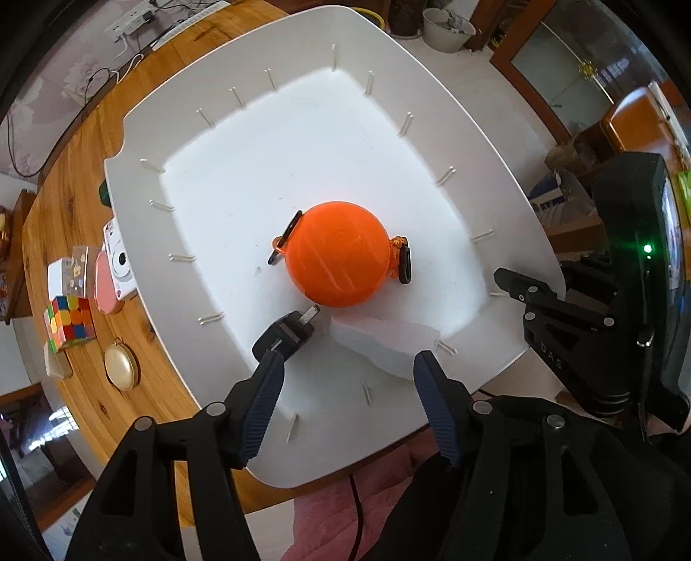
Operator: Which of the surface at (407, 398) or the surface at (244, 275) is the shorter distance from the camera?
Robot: surface at (407, 398)
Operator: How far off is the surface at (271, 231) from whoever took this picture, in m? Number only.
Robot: 0.217
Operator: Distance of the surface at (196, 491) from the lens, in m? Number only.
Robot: 0.041
